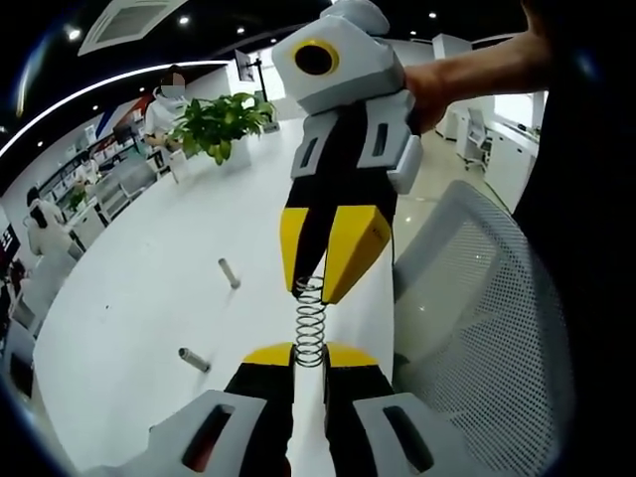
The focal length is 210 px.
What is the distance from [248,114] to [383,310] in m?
0.711

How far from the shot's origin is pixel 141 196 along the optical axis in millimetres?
835

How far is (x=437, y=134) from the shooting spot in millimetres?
3741

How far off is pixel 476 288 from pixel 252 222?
16.93 inches

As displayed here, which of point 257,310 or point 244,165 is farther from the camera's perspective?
point 244,165

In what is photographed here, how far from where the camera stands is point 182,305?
0.302 metres

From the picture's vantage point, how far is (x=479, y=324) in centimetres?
17.1

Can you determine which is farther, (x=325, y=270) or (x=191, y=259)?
(x=191, y=259)

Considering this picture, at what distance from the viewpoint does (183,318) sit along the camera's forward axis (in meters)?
0.283

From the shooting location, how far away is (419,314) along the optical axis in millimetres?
258

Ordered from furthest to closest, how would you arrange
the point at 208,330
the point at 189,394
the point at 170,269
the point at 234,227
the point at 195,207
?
1. the point at 195,207
2. the point at 234,227
3. the point at 170,269
4. the point at 208,330
5. the point at 189,394

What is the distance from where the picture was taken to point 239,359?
0.232 metres

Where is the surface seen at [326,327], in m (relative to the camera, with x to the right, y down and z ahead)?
(0.018, 0.102, 0.257)

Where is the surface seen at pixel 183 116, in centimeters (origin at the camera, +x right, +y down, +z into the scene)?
(-48.6, -49.4, 56.6)

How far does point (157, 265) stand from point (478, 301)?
1.922 ft

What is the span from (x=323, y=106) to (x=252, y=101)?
63.3cm

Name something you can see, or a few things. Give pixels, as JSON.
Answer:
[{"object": "spring", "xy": [309, 323]}]

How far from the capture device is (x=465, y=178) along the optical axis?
2.087 meters
